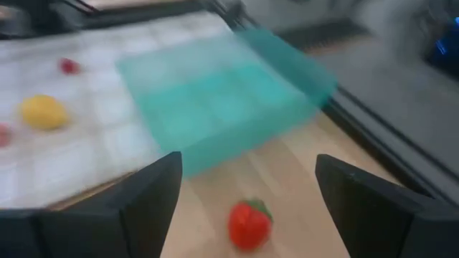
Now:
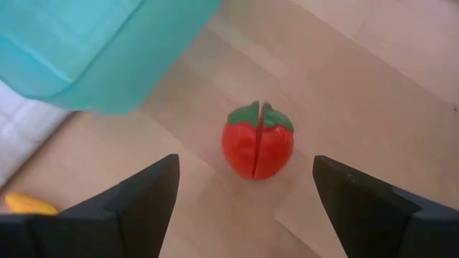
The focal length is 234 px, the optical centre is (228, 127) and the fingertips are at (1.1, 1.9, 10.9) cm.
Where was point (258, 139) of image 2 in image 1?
[250, 217]
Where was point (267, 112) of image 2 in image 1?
[261, 205]
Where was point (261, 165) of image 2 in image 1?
[247, 236]
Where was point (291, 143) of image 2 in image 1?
[269, 230]
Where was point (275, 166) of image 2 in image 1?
[255, 239]
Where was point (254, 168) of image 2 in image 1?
[243, 236]
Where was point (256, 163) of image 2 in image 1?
[245, 232]
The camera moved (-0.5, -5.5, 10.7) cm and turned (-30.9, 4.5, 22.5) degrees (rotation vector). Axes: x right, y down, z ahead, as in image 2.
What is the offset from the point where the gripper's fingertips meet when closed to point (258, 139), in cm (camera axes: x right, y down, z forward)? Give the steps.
Match in image 1: (250, 217)
Lens distortion: small
Without the rotation = (250, 217) rotated by (30.9, -4.5, -22.5) degrees = (238, 78)
Parallax in y = 78 − 139 = -61 px
Pixels from centre = 78 − 127 = -49 px
Depth = (focal length × move down − pixels from centre × move ahead) / parallax = (234 × (-5.5) − (-49) × 10.7) / (-61) = (-1287 − (-524.3)) / (-61) = -762.7 / (-61) = 12.5 cm
Right of the camera = (x − centre x) × depth / focal length = (258 − 228) × 12.5 / 234 = 1.6 cm
Down from the camera = (y − centre y) × depth / focal length = (139 − 127) × 12.5 / 234 = 0.6 cm
From the fingertips = (right, down, depth) − fingertips = (1.6, 0.6, 12.5) − (1.1, 1.9, 10.9) = (0.5, -1.3, 1.6) cm
Would closing now pinch that exact spot? no
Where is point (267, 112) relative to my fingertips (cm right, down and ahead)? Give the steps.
Match in image 1: (261, 205)
Lens distortion: small
Without the rotation = (261, 205) rotated by (30.9, -4.5, -22.5) degrees = (244, 64)
Parallax in y = 64 − 112 = -48 px
Pixels from centre = 64 − 127 = -63 px
Depth = (focal length × move down − pixels from centre × move ahead) / parallax = (234 × (-5.5) − (-63) × 10.7) / (-48) = (-1287 − (-674.1)) / (-48) = -612.9 / (-48) = 12.8 cm
Right of the camera = (x − centre x) × depth / focal length = (267 − 228) × 12.8 / 234 = 2.1 cm
Down from the camera = (y − centre y) × depth / focal length = (112 − 127) × 12.8 / 234 = -0.8 cm
From the fingertips = (right, down, depth) − fingertips = (2.1, -0.8, 12.8) − (1.1, 1.9, 10.9) = (1.0, -2.7, 1.9) cm
Would closing now pinch that exact spot? no
